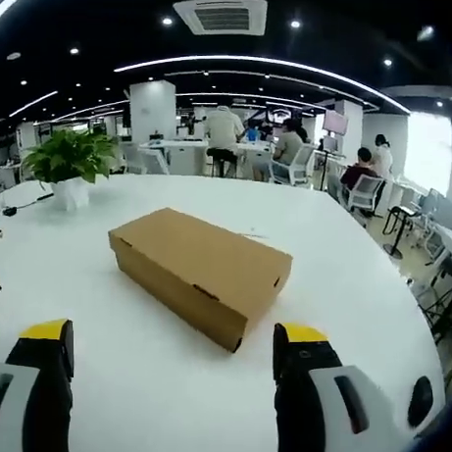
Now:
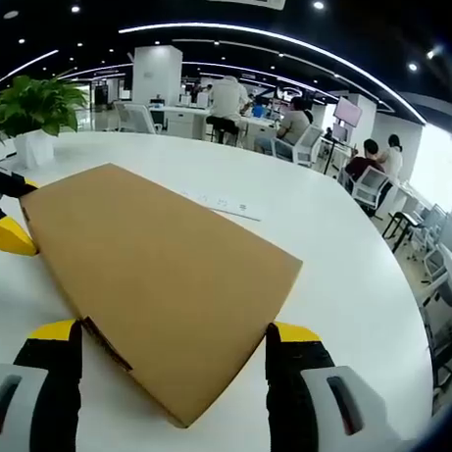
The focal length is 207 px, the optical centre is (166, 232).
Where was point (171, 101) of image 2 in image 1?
[169, 135]
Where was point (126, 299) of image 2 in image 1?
[213, 276]
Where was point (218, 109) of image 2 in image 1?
[216, 141]
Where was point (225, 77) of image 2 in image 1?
[217, 107]
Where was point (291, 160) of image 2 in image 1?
[288, 179]
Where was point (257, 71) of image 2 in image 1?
[246, 94]
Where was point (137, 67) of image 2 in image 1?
[134, 103]
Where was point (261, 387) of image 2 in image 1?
hidden
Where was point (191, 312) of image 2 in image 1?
[242, 276]
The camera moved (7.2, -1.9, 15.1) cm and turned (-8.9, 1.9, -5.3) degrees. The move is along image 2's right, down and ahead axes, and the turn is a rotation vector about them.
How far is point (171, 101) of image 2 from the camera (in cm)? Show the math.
Same point in image 1: (169, 135)
Lens distortion: too large to triangulate
Estimated depth: about 460.8 cm
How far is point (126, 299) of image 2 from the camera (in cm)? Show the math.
Same point in image 1: (213, 276)
Lens distortion: small
With the camera's turn undone = (213, 276) rotated by (8.9, -1.9, 5.3) degrees = (202, 247)
Shift in x = 202 - 126 = 76 px
Pixels from centre = 202 - 166 = 36 px
Depth = (focal length * move right - pixels from centre * move ahead) / shift = (207 * 7.2 - 36 * 15.1) / 76 = (1490.4 - 543.6) / 76 = 946.8 / 76 = 12.5 cm
